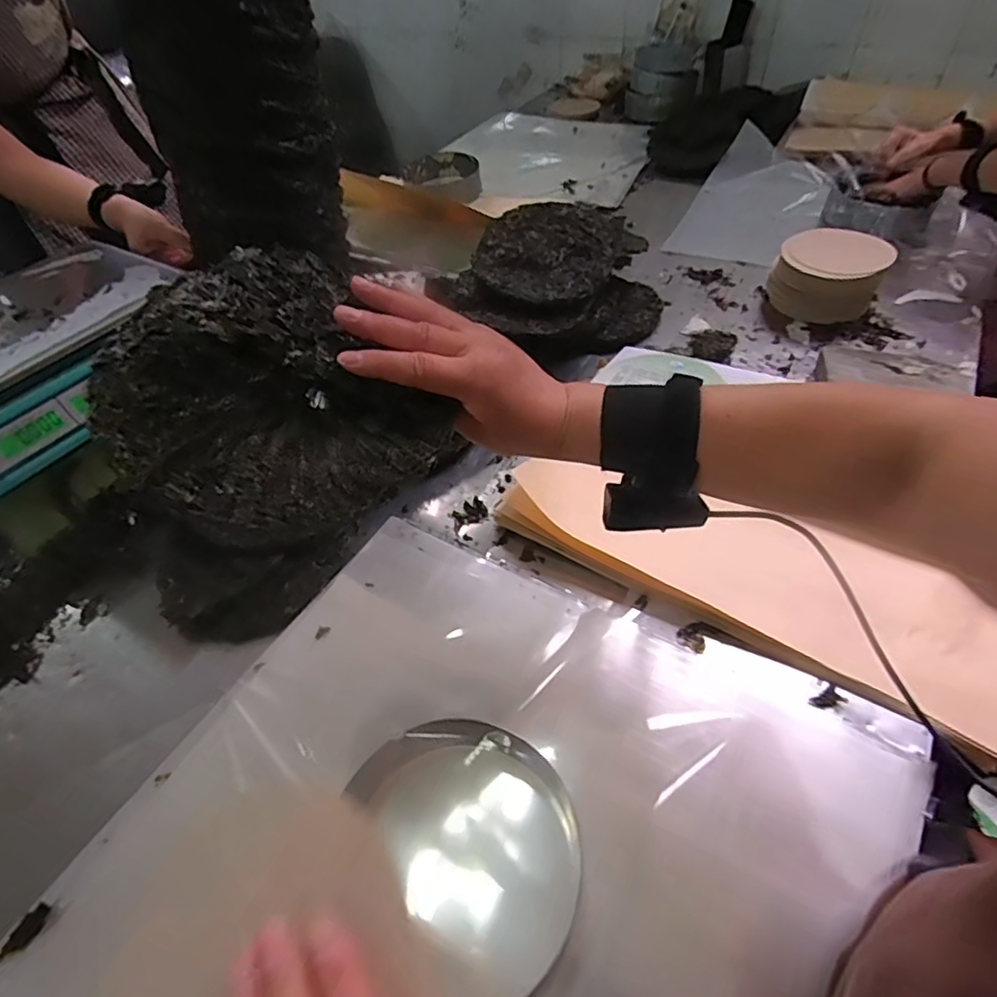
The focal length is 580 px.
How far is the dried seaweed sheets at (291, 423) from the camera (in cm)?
31.7
